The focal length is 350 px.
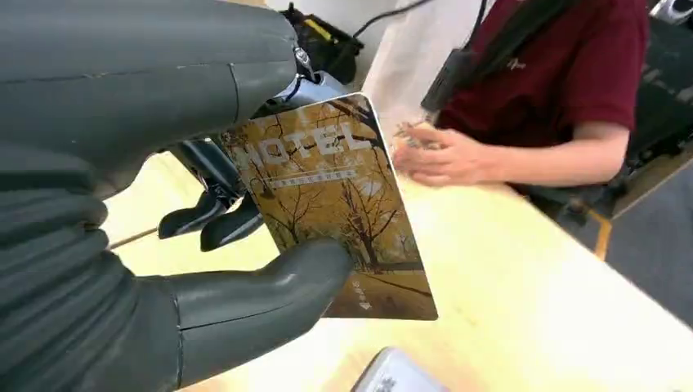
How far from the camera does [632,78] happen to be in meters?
0.49

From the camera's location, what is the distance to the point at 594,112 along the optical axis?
0.50 metres

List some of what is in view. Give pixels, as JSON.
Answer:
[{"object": "card", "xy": [334, 204]}]

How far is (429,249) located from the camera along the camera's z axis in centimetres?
37.8

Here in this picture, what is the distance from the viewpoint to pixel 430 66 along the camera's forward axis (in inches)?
17.84

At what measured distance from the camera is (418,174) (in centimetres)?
45.8

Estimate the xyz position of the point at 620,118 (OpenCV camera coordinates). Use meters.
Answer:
(0.375, -0.111, 0.485)

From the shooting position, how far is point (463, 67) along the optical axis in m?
0.36

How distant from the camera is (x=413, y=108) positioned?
0.51 m

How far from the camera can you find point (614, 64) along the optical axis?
490 millimetres
